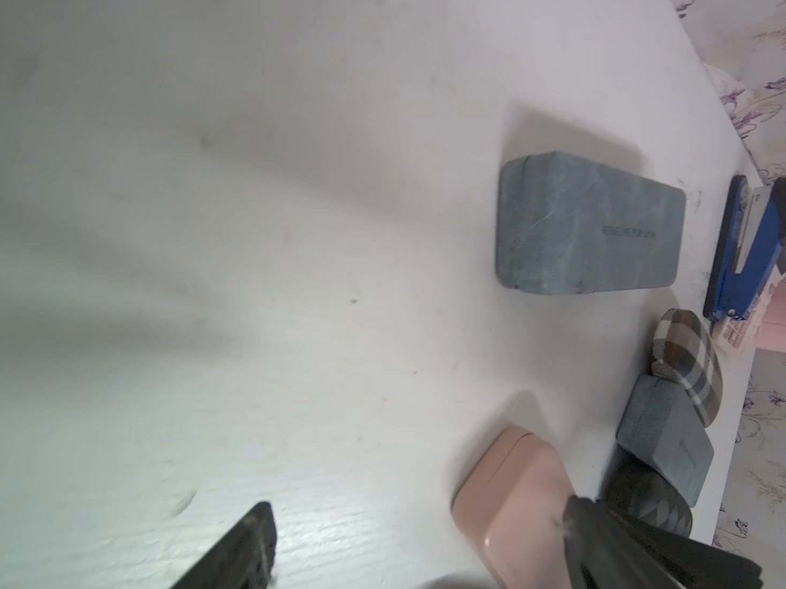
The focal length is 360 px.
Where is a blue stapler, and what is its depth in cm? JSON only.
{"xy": [758, 226], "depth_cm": 38.9}
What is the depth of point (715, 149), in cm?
36.9
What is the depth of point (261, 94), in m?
0.126
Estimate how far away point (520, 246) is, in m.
0.185
